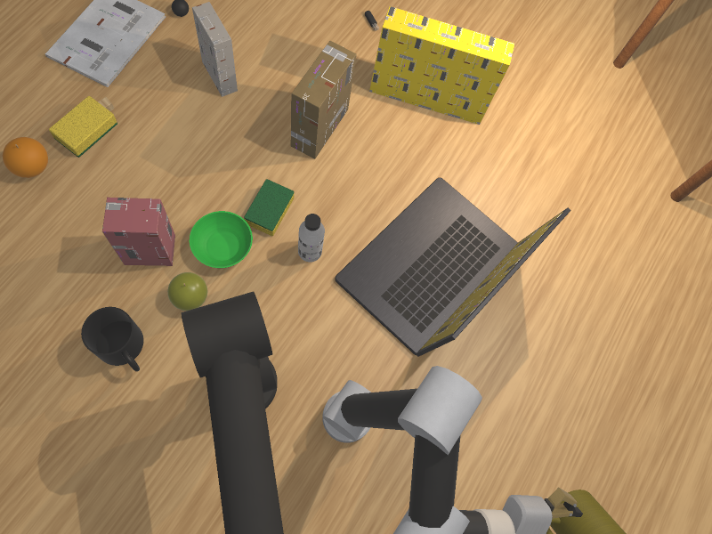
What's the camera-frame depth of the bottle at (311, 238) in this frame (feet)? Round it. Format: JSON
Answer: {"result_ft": 4}
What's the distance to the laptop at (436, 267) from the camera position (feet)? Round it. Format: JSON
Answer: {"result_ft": 4}
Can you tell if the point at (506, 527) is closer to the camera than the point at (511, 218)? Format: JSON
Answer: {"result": true}
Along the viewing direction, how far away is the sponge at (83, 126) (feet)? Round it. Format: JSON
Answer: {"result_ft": 4}
